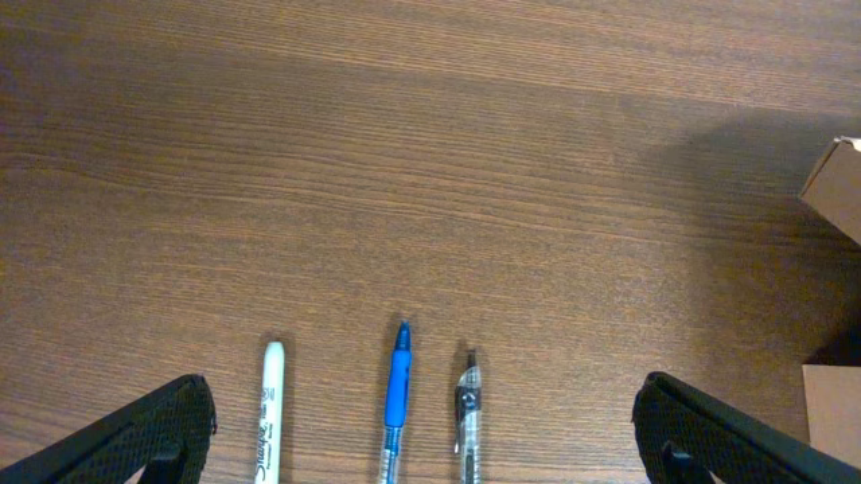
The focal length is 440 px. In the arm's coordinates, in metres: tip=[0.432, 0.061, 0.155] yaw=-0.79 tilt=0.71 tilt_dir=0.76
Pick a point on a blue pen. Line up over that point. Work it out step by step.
Blue pen: at (401, 355)
Where the gripper would land: (424, 371)
Gap right in the picture ≈ -0.013 m
Gap up in the picture ≈ 0.009 m
Picture right, in the arm's axes = (cos(yaw), sin(yaw)) = (cos(-0.79), sin(-0.79)) = (0.704, -0.710)
Picture up, in the arm's axes = (-sin(yaw), cos(yaw)) = (0.710, 0.704)
Move = gap right * picture right + gap up * picture up = -0.013 * (0.704, -0.710) + 0.009 * (0.710, 0.704) = (-0.003, 0.016) m
New position = tip + move = (0.432, 0.061) + (-0.003, 0.016) = (0.429, 0.077) m
Length of the move = sqrt((-0.003)^2 + 0.016^2) = 0.016 m
Lined up before moving (within 0.02 m)? 0.016 < 0.02, so yes
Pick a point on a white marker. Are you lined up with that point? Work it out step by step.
White marker: at (273, 360)
Where the gripper would land: (424, 371)
Gap right in the picture ≈ -0.085 m
Gap up in the picture ≈ 0.005 m
Picture right, in the arm's axes = (cos(yaw), sin(yaw)) = (cos(-0.79), sin(-0.79)) = (0.704, -0.710)
Picture up, in the arm's axes = (-sin(yaw), cos(yaw)) = (0.710, 0.704)
Move = gap right * picture right + gap up * picture up = -0.085 * (0.704, -0.710) + 0.005 * (0.710, 0.704) = (-0.056, 0.064) m
New position = tip + move = (0.432, 0.061) + (-0.056, 0.064) = (0.376, 0.125) m
Length of the move = sqrt((-0.056)^2 + 0.064^2) = 0.085 m
Lined up (within 0.02 m)? 0.085 >= 0.02, so no
